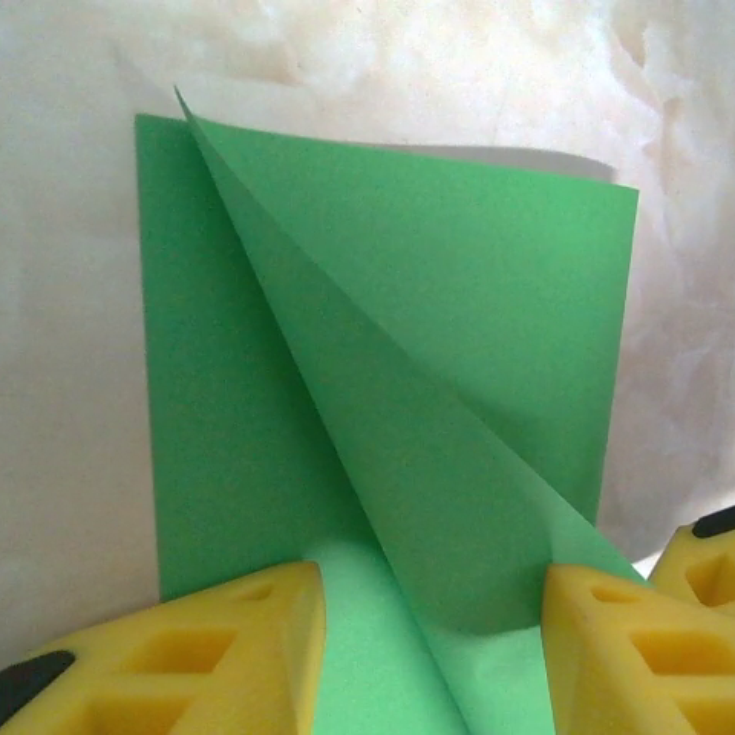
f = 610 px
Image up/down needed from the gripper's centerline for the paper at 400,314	up
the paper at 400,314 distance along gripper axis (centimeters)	2.1
